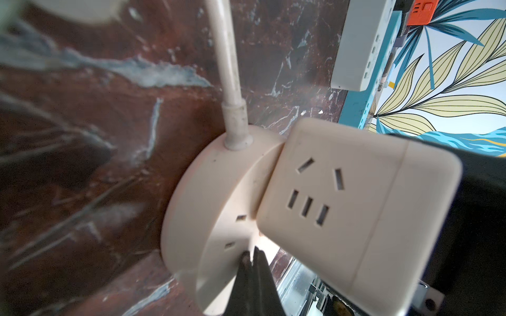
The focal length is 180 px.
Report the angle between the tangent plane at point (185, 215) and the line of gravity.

9°.

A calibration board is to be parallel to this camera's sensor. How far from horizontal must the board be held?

57°.

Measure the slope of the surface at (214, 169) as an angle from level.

83°.

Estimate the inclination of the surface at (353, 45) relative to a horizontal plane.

87°.

